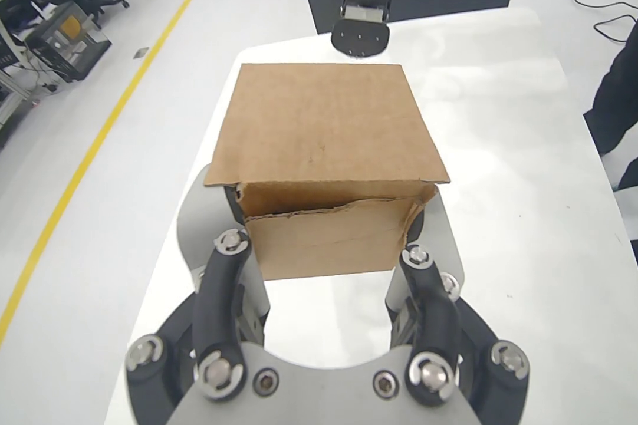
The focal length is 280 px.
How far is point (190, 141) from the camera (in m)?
1.546
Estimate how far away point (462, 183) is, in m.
0.358
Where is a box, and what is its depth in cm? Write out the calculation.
Location: (331, 160)
Endpoints: (207, 171), (446, 171)
Size in pixels = 446 - 207 = 239 px
Physical size ~ 8.3 cm
Depth = focal length * physical size / size in pixels = 280 * 8.3 / 239 = 9.7 cm
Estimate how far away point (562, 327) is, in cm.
25.7
